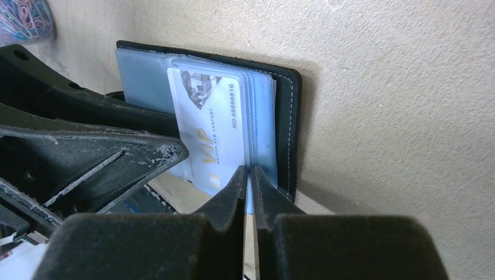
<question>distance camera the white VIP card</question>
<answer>14.2 cm.</answer>
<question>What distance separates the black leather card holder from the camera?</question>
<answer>11.7 cm.</answer>
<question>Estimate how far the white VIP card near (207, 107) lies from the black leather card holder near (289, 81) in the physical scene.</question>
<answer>4.9 cm.</answer>
